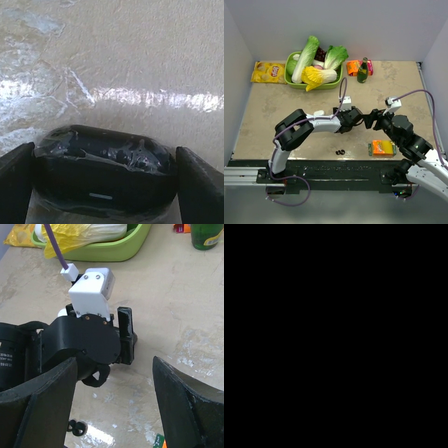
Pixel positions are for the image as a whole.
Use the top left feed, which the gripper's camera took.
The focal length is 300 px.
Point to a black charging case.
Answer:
(103, 181)

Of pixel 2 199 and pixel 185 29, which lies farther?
pixel 185 29

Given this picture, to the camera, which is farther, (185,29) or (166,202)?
(185,29)

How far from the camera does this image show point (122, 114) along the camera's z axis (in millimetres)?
155

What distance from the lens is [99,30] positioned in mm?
157

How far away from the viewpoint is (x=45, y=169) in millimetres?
128

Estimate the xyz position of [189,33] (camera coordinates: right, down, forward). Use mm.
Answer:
(41, -41, 157)

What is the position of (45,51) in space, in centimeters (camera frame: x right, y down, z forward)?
(-3.4, -3.1, 15.6)

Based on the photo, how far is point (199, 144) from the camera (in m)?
0.155

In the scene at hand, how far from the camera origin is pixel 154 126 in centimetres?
15.5

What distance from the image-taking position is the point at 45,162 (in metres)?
0.128

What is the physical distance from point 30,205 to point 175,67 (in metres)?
0.102

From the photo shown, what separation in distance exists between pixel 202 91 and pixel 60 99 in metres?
0.074

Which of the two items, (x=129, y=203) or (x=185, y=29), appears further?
(x=185, y=29)

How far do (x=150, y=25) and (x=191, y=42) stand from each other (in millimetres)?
23

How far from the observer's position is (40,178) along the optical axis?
0.130 meters

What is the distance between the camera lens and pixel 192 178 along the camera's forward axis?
11.1cm
